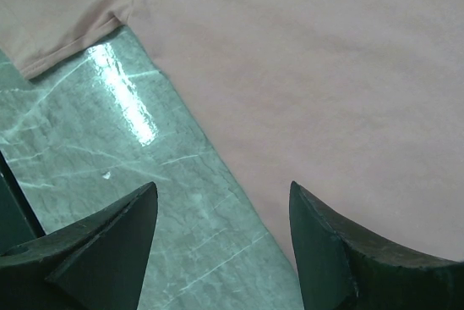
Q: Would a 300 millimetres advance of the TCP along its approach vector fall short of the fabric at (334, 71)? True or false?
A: false
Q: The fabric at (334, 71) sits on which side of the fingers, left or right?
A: right
